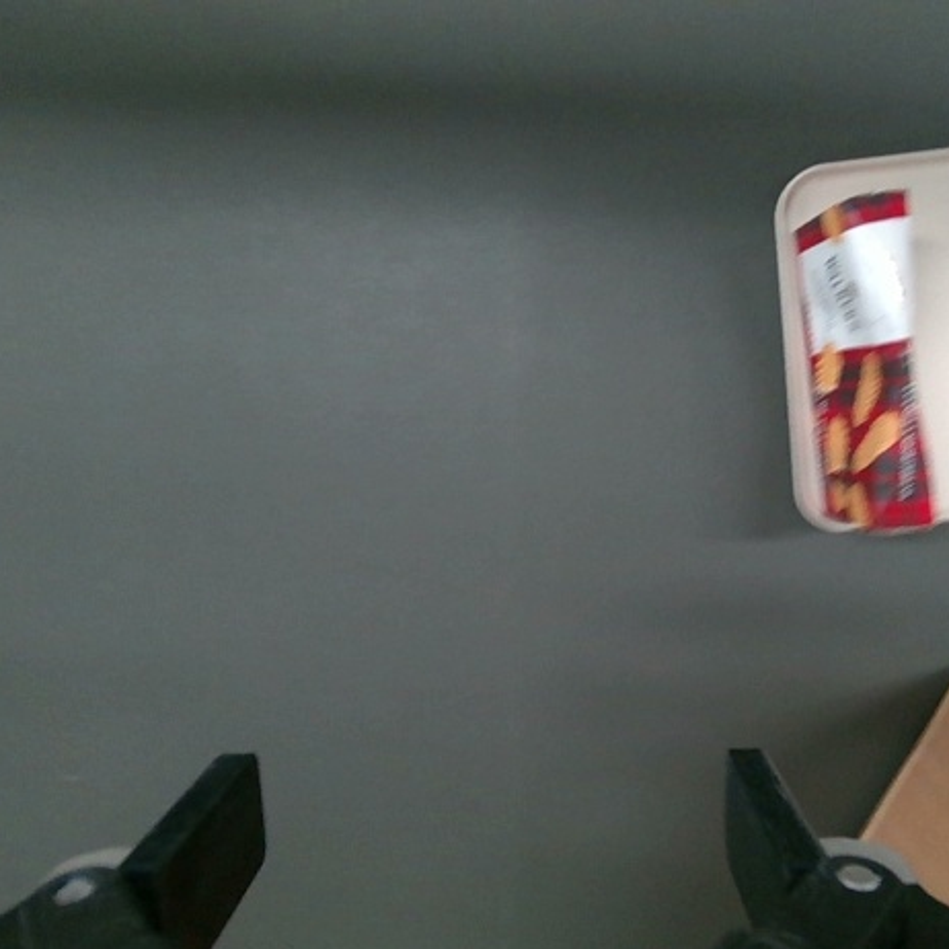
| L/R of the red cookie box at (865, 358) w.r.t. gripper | right |
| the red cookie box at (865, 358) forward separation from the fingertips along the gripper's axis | 37.5 centimeters |
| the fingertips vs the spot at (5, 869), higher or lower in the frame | higher |
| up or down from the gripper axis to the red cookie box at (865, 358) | up |
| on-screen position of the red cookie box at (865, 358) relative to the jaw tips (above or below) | above |
